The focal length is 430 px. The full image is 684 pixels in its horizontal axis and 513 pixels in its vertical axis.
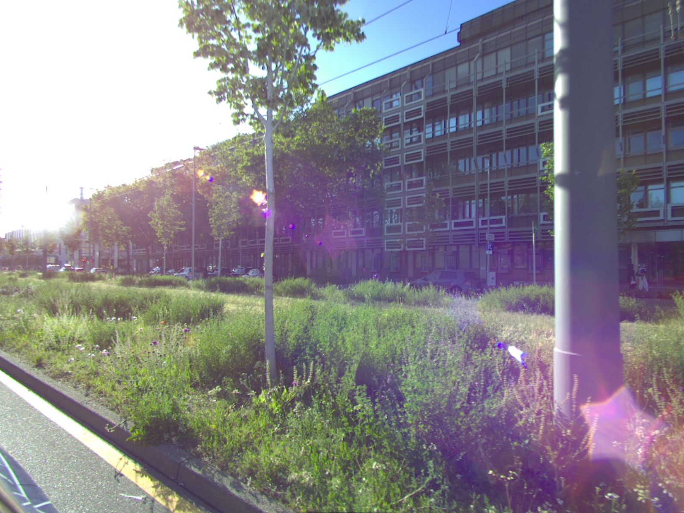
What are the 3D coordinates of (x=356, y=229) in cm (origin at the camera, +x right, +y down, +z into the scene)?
(161, -277, 4508)

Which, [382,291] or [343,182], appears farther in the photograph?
[343,182]

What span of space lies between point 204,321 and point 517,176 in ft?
99.2

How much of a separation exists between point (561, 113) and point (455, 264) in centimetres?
3658

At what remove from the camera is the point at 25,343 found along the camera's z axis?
734cm

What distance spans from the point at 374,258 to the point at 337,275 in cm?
577

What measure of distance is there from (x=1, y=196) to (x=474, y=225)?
102ft

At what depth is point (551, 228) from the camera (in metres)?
31.6

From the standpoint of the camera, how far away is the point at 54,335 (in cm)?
759

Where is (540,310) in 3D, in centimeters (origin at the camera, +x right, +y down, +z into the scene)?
(539, 142, 1152)

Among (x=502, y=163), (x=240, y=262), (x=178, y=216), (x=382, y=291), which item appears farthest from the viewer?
(x=240, y=262)

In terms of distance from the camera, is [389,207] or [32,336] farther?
[389,207]

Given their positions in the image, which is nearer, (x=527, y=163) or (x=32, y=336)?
(x=32, y=336)

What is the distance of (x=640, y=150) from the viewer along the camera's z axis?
3006 centimetres

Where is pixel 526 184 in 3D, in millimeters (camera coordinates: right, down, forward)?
(14336, -5464, 32913)

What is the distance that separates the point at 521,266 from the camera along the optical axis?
34530 mm

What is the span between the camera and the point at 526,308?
12.1 meters

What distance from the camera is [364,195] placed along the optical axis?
130ft

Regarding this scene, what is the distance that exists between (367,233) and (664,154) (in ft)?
84.8

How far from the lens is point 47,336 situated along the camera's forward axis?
8080mm

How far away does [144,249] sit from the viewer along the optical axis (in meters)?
78.5

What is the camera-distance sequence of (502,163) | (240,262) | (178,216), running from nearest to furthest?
(178,216)
(502,163)
(240,262)

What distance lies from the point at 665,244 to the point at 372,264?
2468 cm
